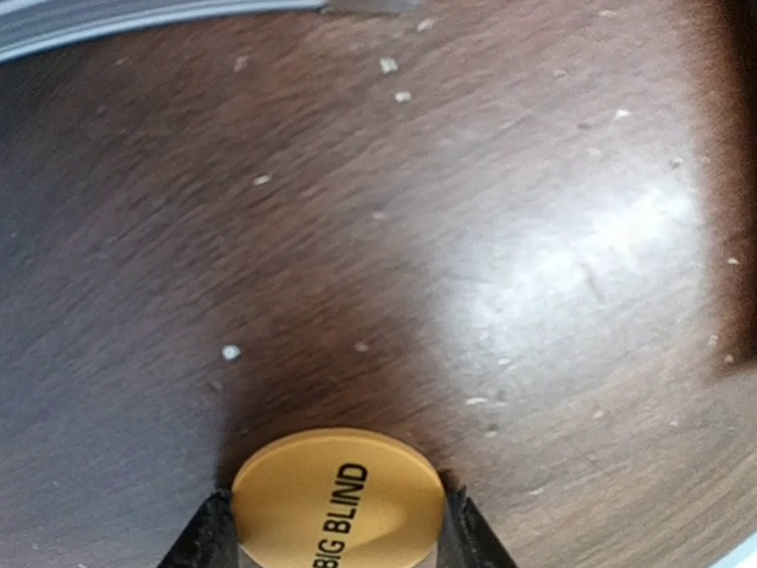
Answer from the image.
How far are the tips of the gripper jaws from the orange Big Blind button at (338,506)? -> 0.8 centimetres.
